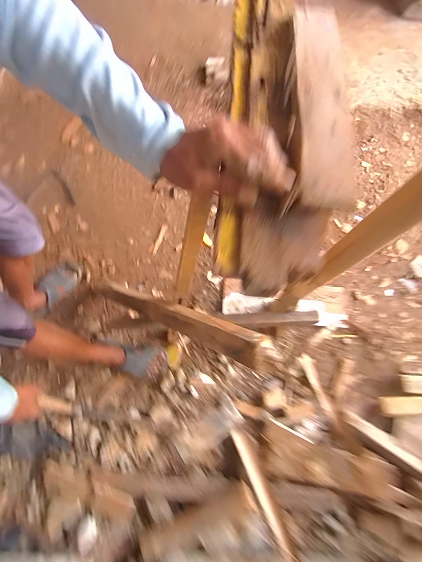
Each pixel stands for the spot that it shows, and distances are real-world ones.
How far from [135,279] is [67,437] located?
0.593 m

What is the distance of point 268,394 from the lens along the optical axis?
0.912 metres

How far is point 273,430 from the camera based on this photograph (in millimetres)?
872

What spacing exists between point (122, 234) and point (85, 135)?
0.577m

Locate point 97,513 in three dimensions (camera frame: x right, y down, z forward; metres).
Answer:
(-0.359, 0.739, 0.817)

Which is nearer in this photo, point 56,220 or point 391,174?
point 56,220

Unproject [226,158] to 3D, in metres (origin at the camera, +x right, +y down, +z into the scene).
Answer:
(0.014, -0.116, 0.245)

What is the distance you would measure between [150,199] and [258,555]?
1329mm

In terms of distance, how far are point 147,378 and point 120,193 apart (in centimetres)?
82.2

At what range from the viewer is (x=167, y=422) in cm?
88.9

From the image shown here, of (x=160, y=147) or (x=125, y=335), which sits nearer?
(x=160, y=147)

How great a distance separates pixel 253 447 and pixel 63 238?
42.66 inches

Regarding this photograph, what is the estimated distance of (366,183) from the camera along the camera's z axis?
1264mm

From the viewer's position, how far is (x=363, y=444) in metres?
0.854

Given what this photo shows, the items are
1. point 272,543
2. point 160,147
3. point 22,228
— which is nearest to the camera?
point 160,147

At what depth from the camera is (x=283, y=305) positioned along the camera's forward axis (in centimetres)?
73.7

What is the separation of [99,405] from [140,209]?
0.808m

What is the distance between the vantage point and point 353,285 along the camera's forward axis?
3.638ft

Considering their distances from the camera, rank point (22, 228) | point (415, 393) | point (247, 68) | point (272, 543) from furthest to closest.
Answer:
point (415, 393) > point (272, 543) > point (22, 228) > point (247, 68)

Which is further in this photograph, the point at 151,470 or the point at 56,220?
the point at 56,220

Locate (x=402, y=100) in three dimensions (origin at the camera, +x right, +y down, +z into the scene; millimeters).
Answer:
(994, -937, 1340)

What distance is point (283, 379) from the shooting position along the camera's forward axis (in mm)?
950

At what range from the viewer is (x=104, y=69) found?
0.257 meters
